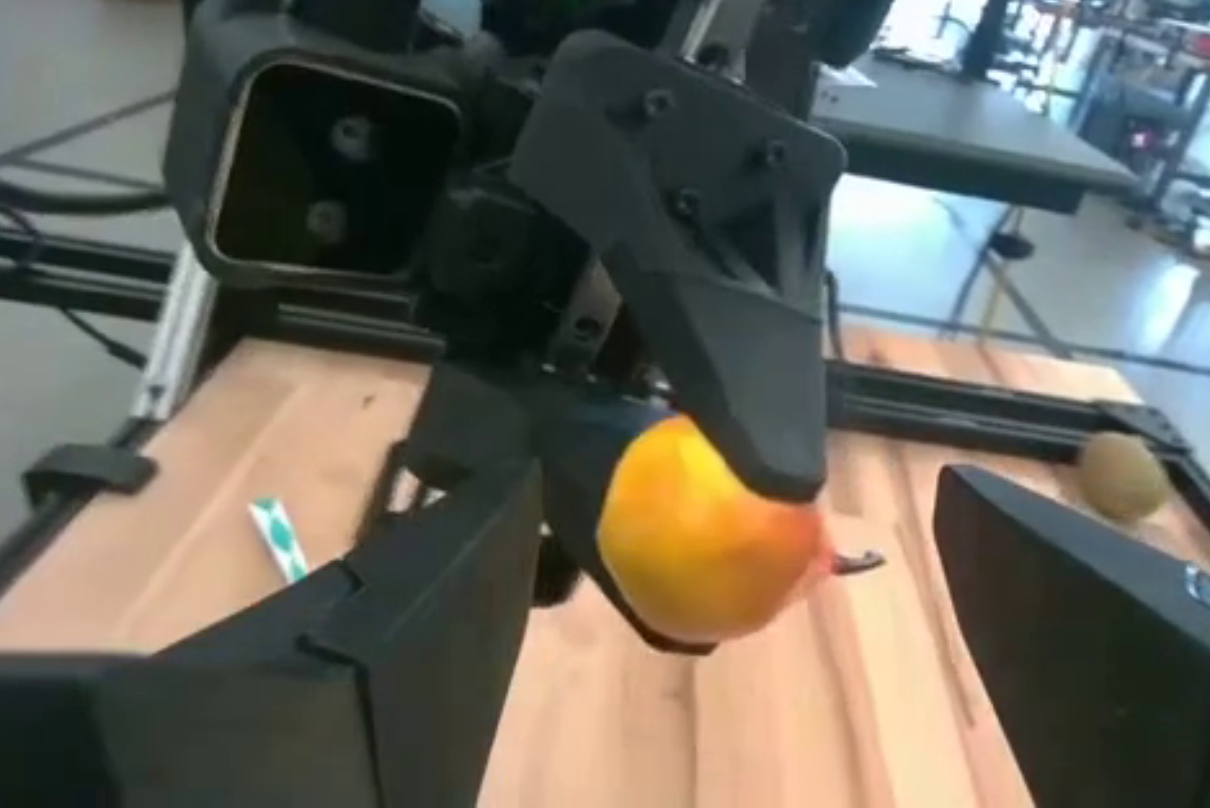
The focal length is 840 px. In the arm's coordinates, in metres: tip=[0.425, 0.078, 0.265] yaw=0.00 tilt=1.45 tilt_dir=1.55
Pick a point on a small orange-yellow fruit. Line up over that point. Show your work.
Small orange-yellow fruit: pixel (697, 522)
Going straight down, the gripper lands at: (757, 491)
Error right in the picture ~ -0.007 m
Error up in the picture ~ -0.003 m
Picture right, in the arm's axes = (cos(yaw), sin(yaw)) = (cos(0.00), sin(0.00)) = (1.000, 0.000)
Picture up, in the arm's axes = (-sin(yaw), cos(yaw)) = (0.000, 1.000)
Move = error right * picture right + error up * picture up = -0.007 * (1.000, 0.000) + (-0.003) * (0.000, 1.000) = (-0.007, -0.003) m
New position = tip + move = (0.425, 0.078) + (-0.007, -0.003) = (0.418, 0.075) m
Distance to move = sqrt((-0.007)**2 + (-0.003)**2) = 0.008 m
Lined up already (within 0.02 m)? 0.008 < 0.02, so yes
